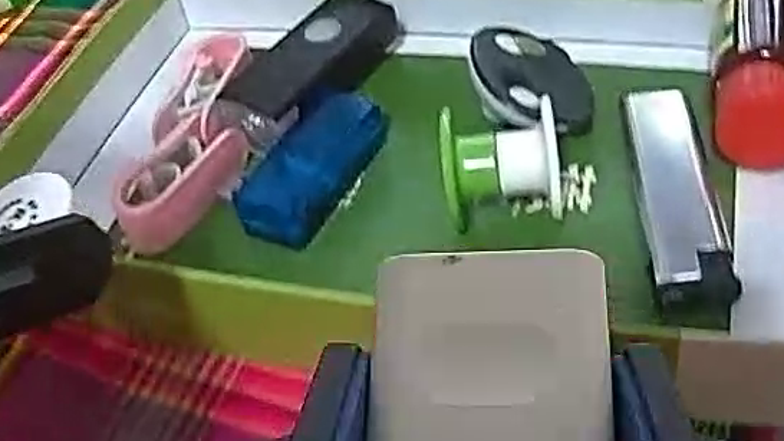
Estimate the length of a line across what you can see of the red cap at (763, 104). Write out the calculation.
Physical size ≈ 3.1 cm
Edges: (763, 59), (763, 170)
Size in the image = 170 - 59 = 111 px
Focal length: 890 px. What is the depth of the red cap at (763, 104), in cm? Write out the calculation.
Distance = focal length · physical size / size in the image = 890 · 3.1 / 111 = 24.9 cm
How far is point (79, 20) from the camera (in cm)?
36.4
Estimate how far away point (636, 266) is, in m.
0.230
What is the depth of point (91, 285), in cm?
15.8
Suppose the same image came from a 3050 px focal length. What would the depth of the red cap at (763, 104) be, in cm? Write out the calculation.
Distance = focal length · physical size / size in the image = 3050 · 3.1 / 111 = 85.2 cm
